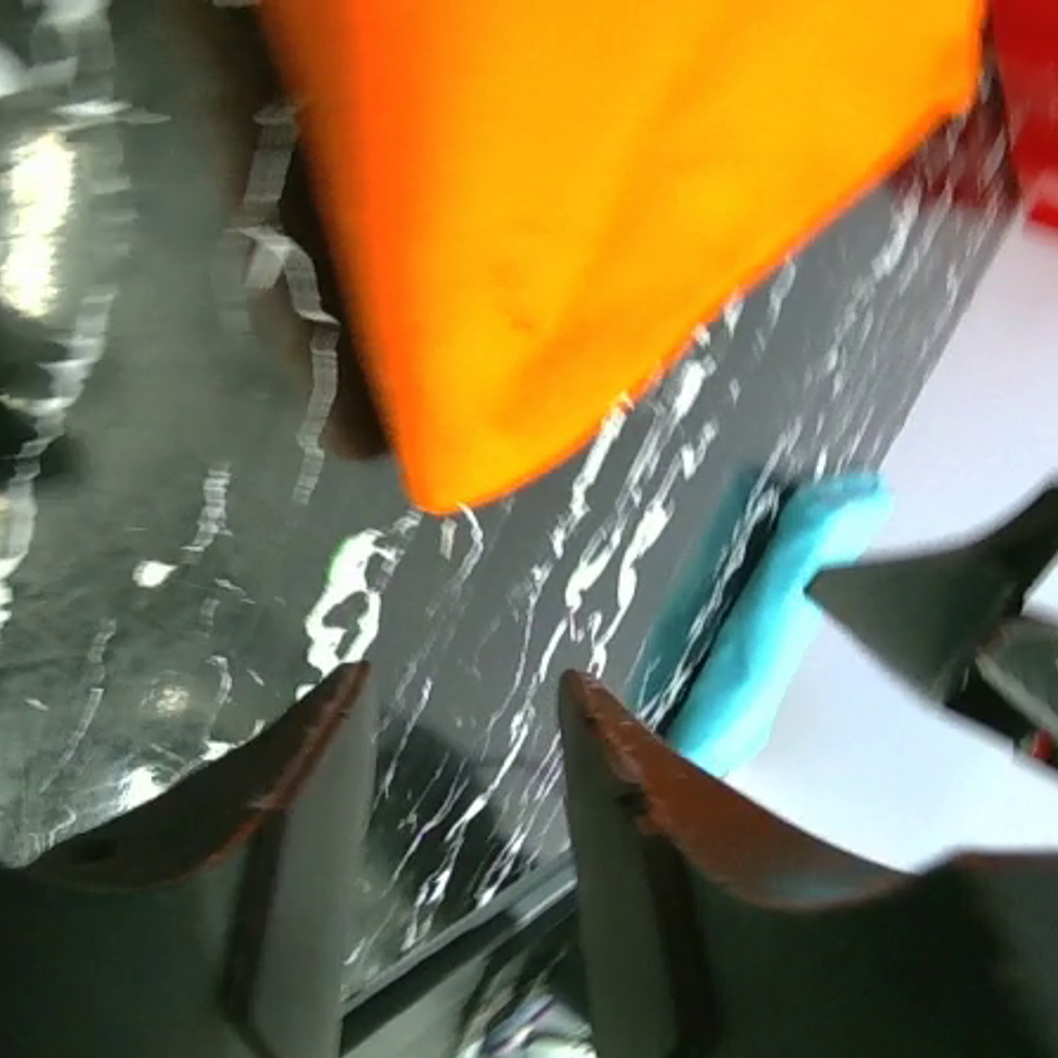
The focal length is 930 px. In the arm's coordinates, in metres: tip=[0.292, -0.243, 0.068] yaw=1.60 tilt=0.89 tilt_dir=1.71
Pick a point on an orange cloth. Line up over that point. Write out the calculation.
Orange cloth: pixel (555, 178)
Spot straight below the gripper: (229, 538)
Gap right in the image ≈ 0.058 m
Gap up in the image ≈ 0.058 m
Image right, in the arm's axes = (cos(yaw), sin(yaw)) = (cos(1.60), sin(1.60)) = (-0.029, 1.000)
Image up, in the arm's axes = (-sin(yaw), cos(yaw)) = (-1.000, -0.029)
Move = gap right × image right + gap up × image up = 0.058 × (-0.029, 1.000) + 0.058 × (-1.000, -0.029) = (-0.060, 0.056) m
Goal = tip + move = (0.292, -0.243) + (-0.060, 0.056) = (0.232, -0.187) m
Distance to move = √((-0.060)² + 0.056²) = 0.082 m
Lined up to begin with (within 0.02 m)? 0.082 ≥ 0.02, so no
